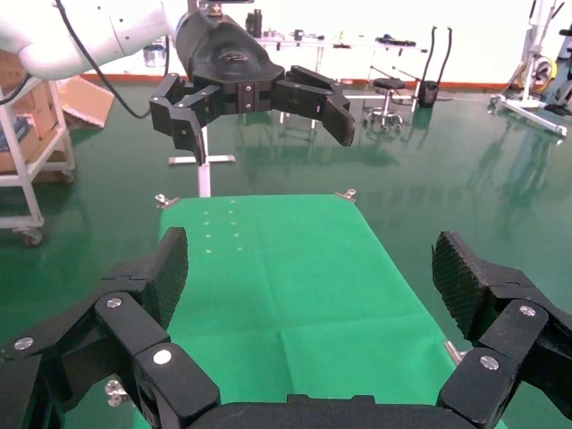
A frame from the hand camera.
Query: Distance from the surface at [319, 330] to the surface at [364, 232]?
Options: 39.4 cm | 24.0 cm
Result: 39.4 cm
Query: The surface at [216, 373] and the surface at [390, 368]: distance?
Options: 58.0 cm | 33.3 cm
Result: 33.3 cm
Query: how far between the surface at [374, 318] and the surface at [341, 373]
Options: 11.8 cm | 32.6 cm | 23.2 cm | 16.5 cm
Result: 16.5 cm
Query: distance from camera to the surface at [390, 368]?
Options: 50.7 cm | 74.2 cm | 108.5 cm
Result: 74.2 cm
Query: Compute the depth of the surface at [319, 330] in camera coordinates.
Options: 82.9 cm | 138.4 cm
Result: 82.9 cm
